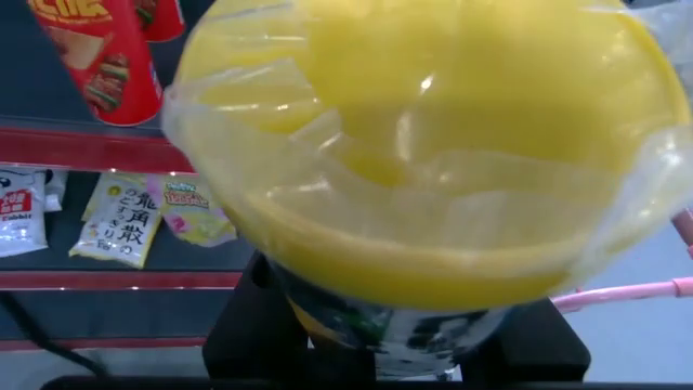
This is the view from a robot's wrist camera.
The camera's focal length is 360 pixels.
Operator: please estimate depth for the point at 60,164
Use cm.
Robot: 34.9 centimetres
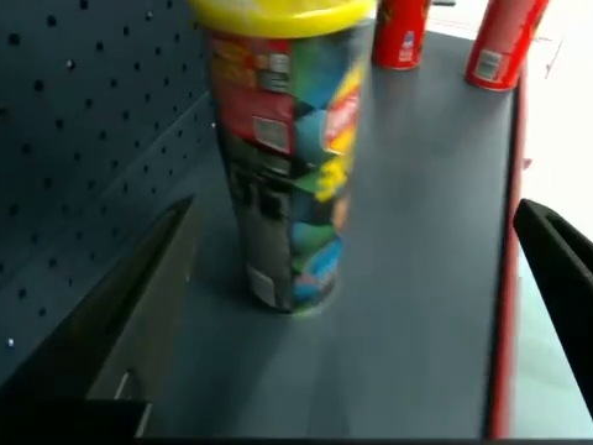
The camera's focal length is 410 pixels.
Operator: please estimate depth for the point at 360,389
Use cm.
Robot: 24.8 centimetres
